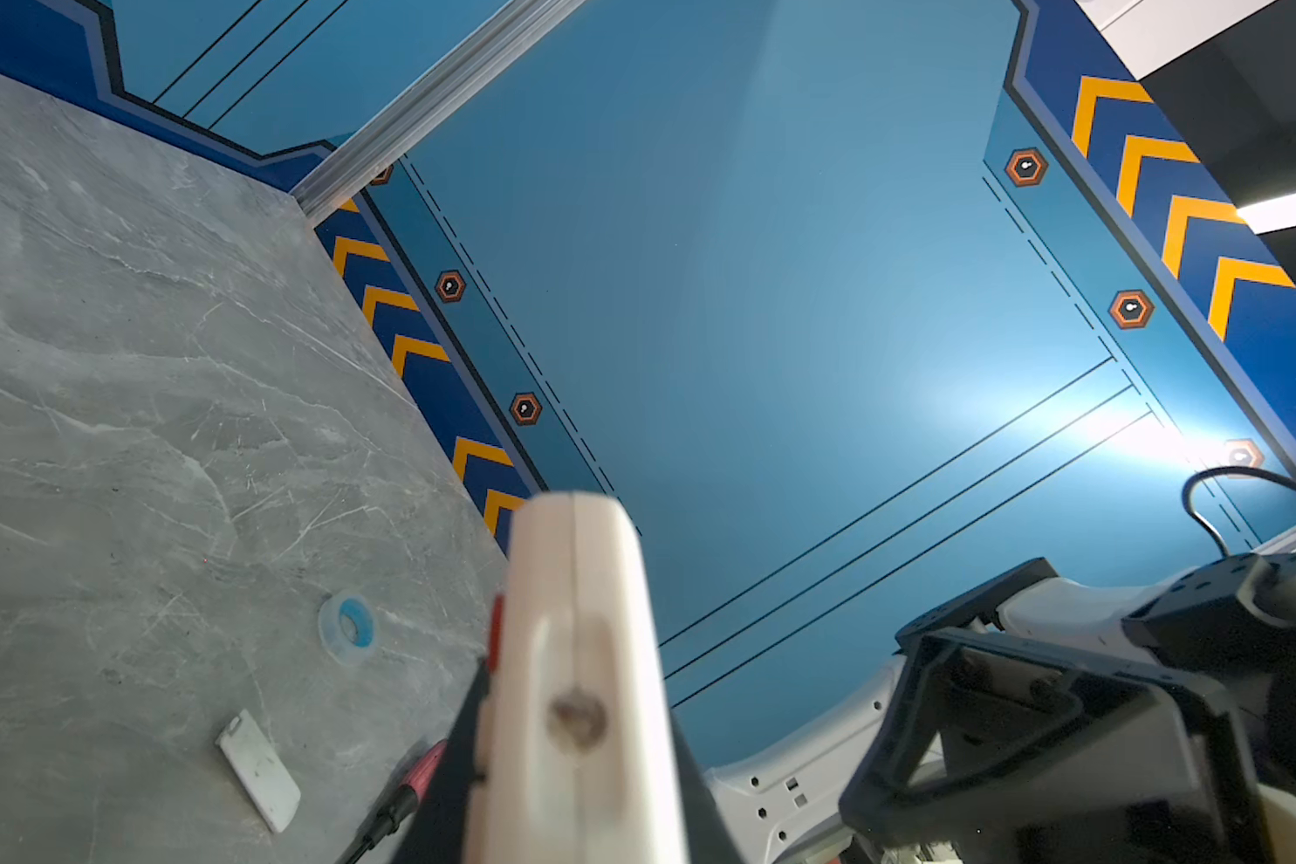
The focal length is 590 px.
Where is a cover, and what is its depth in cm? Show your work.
Position in the image: (260, 768)
Edge pixels: (230, 721), (292, 820)
Apparent span = √((292 - 230)² + (820 - 721)²) = 117 px
True span ≈ 6.2 cm
Distance = focal length × true span / apparent span = 590 × 6.2 / 117 = 31.3 cm
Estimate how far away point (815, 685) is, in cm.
75.8
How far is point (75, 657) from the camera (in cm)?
28.3
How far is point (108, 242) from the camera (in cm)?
45.6
